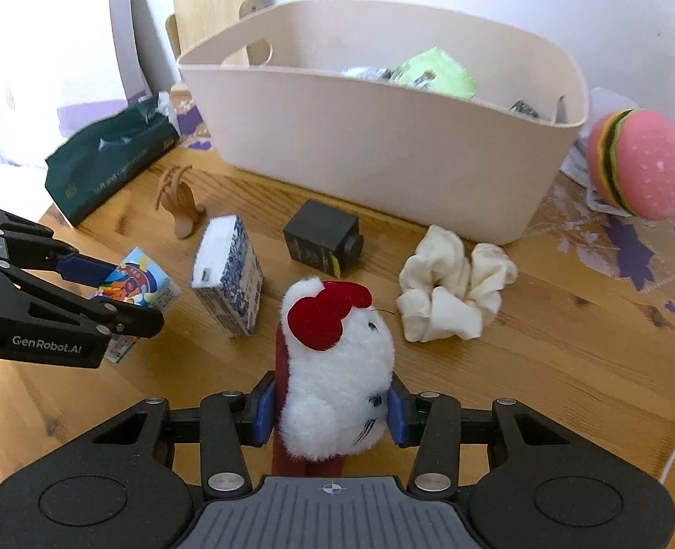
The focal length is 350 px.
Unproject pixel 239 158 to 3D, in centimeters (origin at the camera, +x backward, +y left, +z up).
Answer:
(-26.9, 7.9, 9.5)

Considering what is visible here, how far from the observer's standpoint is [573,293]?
20.5cm

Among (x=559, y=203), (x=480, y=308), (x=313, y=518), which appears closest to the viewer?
(x=313, y=518)

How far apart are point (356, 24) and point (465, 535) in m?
0.399

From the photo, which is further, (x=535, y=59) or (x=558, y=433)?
(x=535, y=59)

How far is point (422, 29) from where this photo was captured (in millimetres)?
282

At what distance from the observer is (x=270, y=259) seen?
0.230 metres

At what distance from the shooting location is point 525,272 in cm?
21.6

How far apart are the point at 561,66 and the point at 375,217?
23.1 centimetres

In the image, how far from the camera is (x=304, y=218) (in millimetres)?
209

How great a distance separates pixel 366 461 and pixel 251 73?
23.1cm

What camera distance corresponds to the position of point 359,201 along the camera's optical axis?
0.248 m

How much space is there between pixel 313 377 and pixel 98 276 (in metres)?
0.168

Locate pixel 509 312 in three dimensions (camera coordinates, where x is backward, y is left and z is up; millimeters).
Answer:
(-201, -108, -23)

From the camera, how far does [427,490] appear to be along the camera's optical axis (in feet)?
0.172

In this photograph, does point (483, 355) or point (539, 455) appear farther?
point (483, 355)

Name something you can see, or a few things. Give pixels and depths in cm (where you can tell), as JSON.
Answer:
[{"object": "bin", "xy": [381, 119]}, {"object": "pink burger plush", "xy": [638, 162]}, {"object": "red bow", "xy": [318, 319], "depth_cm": 10.5}]

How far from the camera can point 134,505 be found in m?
0.042
